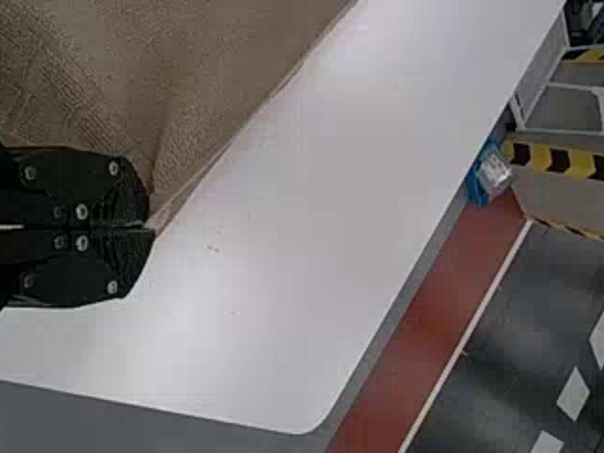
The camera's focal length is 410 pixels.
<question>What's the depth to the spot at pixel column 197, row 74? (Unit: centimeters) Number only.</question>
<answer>25.3</answer>
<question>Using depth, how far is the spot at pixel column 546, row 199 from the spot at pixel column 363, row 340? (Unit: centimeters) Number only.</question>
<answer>236.5</answer>
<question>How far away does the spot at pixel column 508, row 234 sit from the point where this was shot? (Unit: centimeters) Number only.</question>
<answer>277.0</answer>
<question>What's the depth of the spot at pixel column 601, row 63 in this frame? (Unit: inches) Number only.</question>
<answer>83.9</answer>
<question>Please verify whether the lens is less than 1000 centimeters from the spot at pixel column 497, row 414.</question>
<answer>yes</answer>
